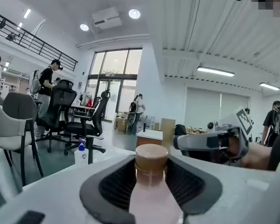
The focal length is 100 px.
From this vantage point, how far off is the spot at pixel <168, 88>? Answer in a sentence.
In camera coordinates, the spot at pixel <168, 88> has a depth of 14 ft.
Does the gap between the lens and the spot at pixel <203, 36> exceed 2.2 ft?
yes
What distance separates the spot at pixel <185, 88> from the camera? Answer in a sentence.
The range from the camera to the spot at pixel <185, 88> is 13 ft.
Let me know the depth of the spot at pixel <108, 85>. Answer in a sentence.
The camera is separated from the spot at pixel <108, 85> by 17 ft.
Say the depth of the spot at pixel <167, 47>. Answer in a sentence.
The distance from the camera to the spot at pixel <167, 47> is 7 ft.
